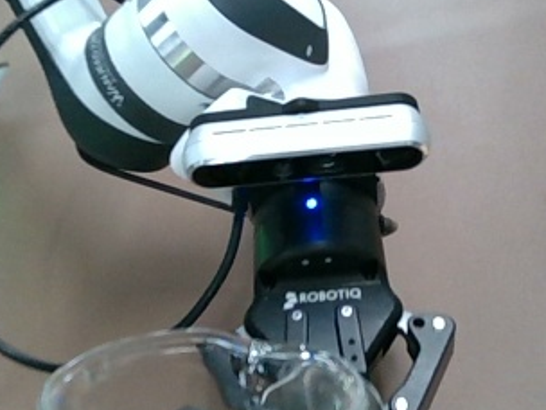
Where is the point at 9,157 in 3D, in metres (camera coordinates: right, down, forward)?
(-0.294, -0.054, 0.775)

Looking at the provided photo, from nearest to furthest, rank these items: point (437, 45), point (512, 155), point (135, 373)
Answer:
1. point (135, 373)
2. point (512, 155)
3. point (437, 45)

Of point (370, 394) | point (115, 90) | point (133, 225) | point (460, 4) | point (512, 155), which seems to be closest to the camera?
point (370, 394)

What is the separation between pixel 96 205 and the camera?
66.4cm

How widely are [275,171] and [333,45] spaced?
3.94 inches

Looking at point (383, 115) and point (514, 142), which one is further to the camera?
point (514, 142)

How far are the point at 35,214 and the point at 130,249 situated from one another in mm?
137

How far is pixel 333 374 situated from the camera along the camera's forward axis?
5.75 inches

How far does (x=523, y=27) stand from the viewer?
0.696 metres

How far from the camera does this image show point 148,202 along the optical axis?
64.8cm

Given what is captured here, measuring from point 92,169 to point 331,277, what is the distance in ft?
1.475

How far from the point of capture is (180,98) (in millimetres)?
371

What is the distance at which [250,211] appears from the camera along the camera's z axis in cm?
34.4

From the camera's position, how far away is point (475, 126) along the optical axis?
1.980 feet

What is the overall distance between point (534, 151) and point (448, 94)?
0.117 m

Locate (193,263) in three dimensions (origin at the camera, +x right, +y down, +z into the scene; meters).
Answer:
(-0.065, 0.047, 0.569)

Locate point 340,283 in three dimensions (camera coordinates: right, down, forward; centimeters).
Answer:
(3.1, 3.5, 32.0)

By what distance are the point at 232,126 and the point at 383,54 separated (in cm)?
46.0

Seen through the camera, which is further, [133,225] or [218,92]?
[133,225]

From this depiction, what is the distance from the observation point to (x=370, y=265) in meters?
0.317

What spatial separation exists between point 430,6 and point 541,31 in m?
0.142

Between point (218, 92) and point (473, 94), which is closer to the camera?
point (218, 92)

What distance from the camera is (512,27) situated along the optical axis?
2.301ft
